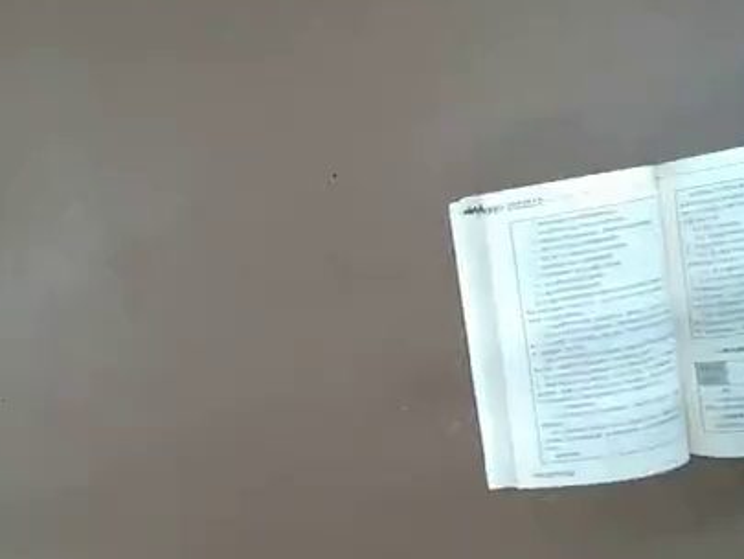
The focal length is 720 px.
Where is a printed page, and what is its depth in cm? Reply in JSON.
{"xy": [563, 260], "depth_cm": 53.4}
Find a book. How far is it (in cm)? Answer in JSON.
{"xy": [673, 311], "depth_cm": 56.4}
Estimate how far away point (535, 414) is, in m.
0.56
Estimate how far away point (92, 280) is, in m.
0.56
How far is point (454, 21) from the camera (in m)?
0.54
